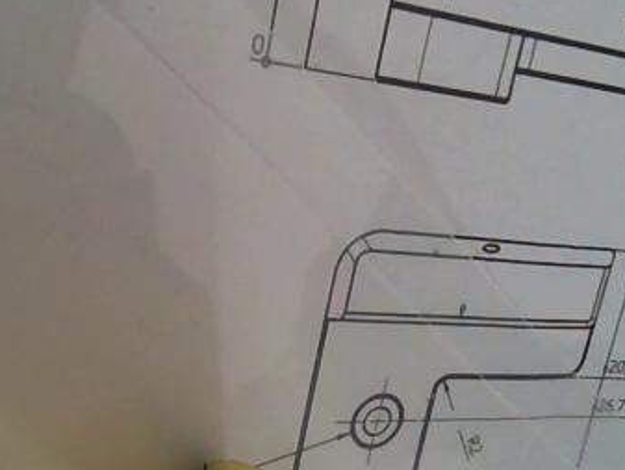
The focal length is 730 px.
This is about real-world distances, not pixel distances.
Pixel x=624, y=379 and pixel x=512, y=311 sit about three centimetres from each other.
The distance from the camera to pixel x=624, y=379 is thirteen centimetres.
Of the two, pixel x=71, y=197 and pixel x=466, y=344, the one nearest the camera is pixel x=71, y=197.
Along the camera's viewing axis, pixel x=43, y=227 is eight centimetres out.
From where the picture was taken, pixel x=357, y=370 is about ten centimetres away.
